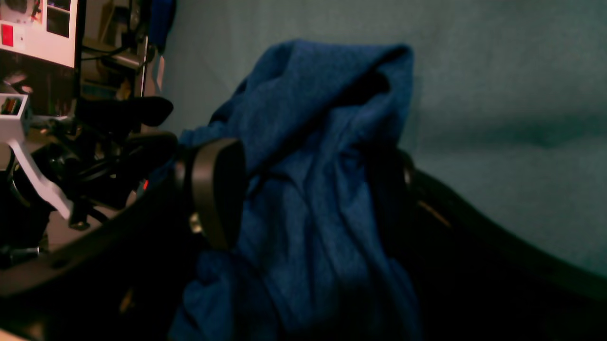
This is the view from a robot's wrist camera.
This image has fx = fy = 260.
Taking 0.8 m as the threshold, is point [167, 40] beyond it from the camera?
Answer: No
